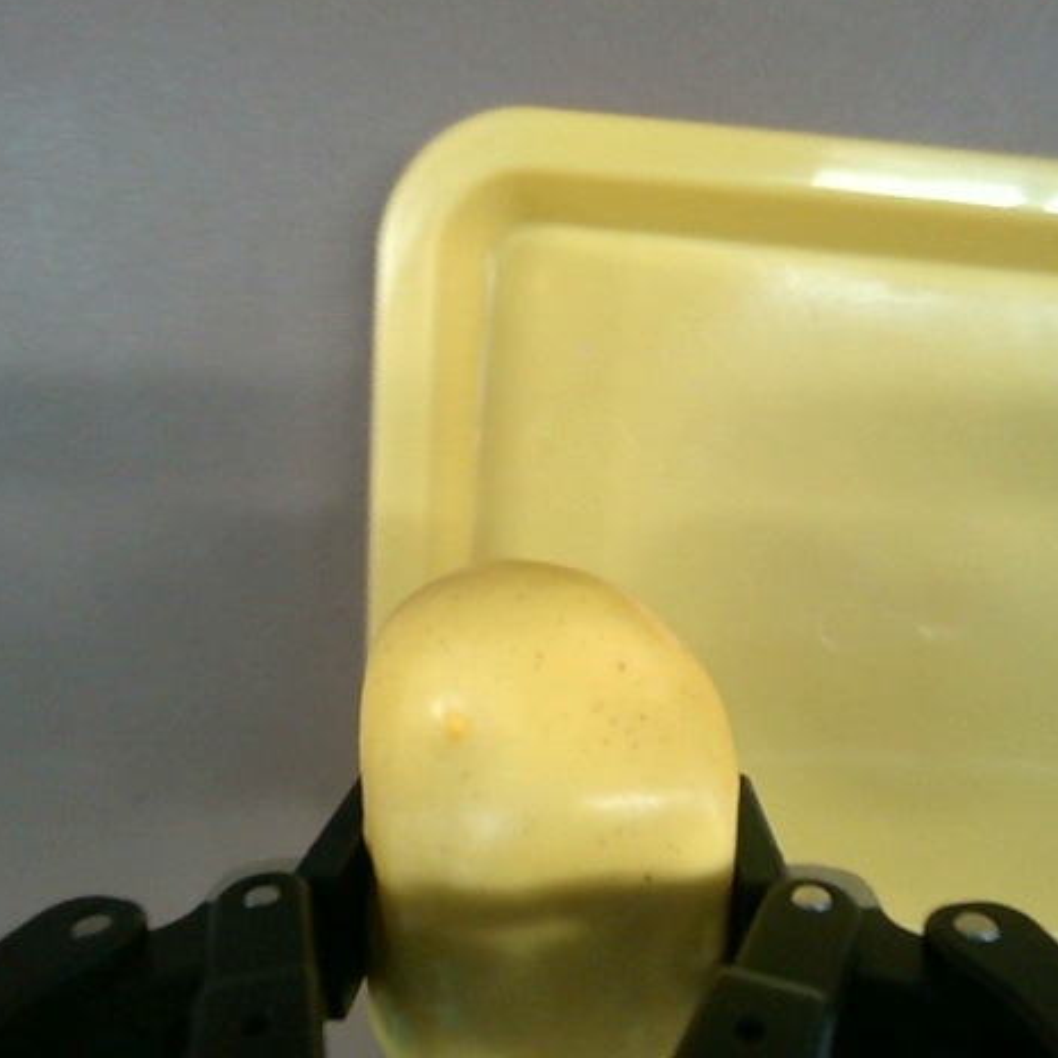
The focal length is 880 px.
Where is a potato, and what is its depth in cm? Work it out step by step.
Pixel: (550, 775)
Opposite edges: (366, 809), (734, 809)
Size in the image = 734 - 366 = 368 px
Real size ≈ 5.2 cm
Distance from the camera = focal length * real size / size in the image = 880 * 5.2 / 368 = 12.4 cm
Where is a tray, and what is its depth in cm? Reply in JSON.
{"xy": [945, 434], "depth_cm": 26.7}
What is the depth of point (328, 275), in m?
0.255
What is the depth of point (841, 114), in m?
0.247
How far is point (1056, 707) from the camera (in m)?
0.287
